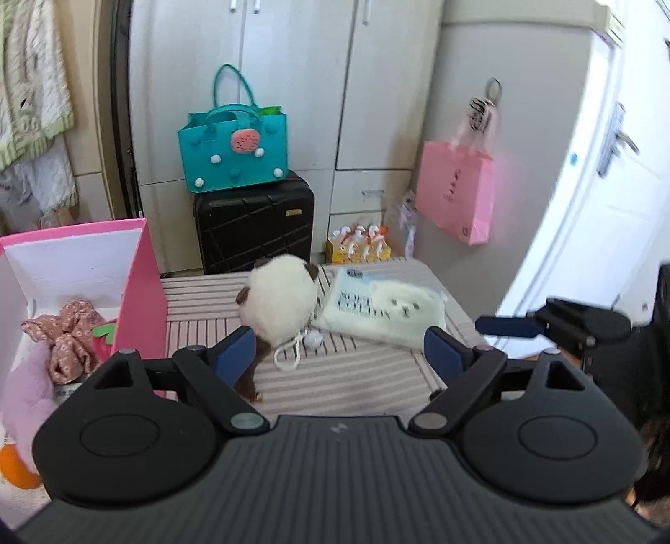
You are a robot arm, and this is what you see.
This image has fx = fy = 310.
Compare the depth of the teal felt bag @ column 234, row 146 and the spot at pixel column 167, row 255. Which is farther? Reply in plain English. I think the spot at pixel column 167, row 255.
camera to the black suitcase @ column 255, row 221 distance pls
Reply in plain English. Roughly 33.9 inches from the viewpoint.
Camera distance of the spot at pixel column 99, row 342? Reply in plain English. It's 8.1 inches away.
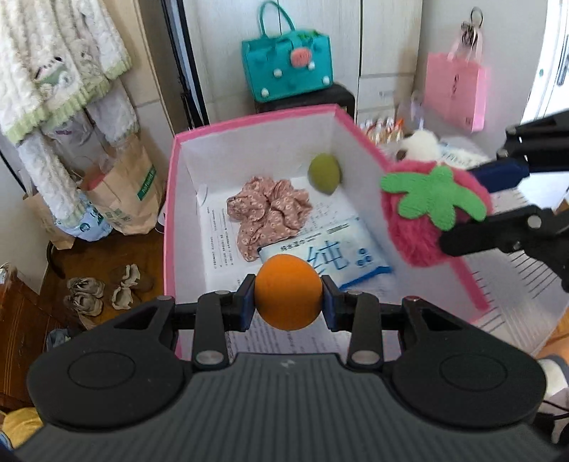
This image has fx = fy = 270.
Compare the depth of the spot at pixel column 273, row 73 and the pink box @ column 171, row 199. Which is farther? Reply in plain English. I think the spot at pixel column 273, row 73.
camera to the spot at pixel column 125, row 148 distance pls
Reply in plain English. Roughly 34.0 inches from the viewpoint.
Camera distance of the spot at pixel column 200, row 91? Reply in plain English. It's 27.9 inches away.
